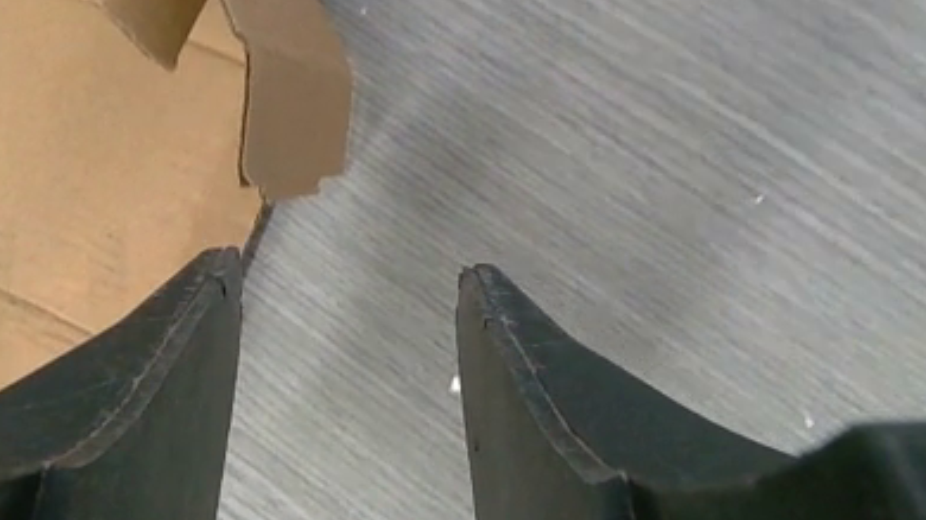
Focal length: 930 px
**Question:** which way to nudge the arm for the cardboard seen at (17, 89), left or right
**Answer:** left

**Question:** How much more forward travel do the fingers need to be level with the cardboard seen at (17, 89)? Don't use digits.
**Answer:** nine centimetres

